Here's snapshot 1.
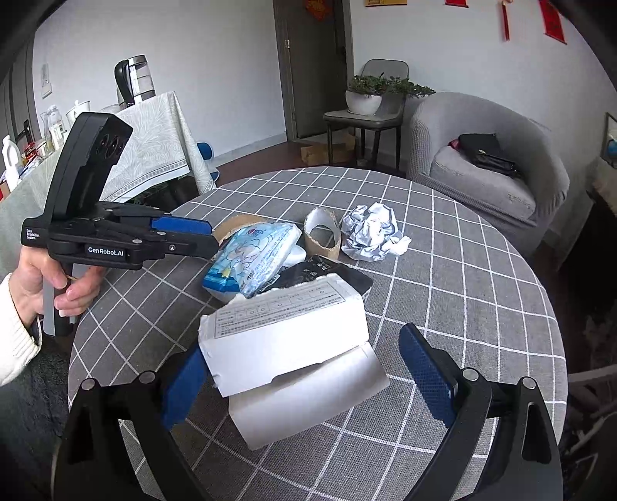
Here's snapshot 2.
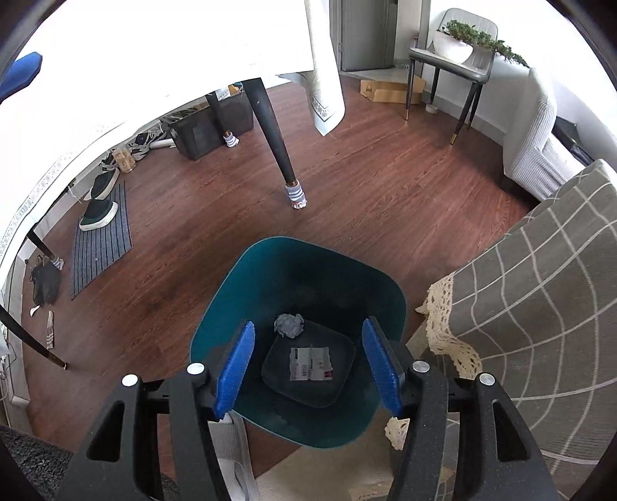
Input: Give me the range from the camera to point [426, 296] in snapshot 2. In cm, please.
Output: 55.0 centimeters
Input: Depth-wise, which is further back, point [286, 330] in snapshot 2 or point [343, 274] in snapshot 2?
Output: Point [286, 330] in snapshot 2
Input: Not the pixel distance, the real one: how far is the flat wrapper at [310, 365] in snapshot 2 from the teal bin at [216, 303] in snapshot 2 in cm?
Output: 27.9 centimeters
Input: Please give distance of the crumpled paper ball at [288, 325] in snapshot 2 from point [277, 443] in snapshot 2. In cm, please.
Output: 27.1 centimeters
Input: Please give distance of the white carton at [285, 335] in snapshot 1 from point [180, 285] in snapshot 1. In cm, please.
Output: 14.4 centimeters
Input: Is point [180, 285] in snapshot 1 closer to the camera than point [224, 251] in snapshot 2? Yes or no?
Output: Yes
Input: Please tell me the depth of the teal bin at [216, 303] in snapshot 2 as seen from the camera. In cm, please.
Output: 27.4 centimeters
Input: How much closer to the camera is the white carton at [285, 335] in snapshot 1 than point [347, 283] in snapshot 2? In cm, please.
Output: 24.5 centimeters
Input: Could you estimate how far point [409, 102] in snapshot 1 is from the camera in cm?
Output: 113.7 centimeters
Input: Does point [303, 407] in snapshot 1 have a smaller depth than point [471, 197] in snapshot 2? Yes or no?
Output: Yes
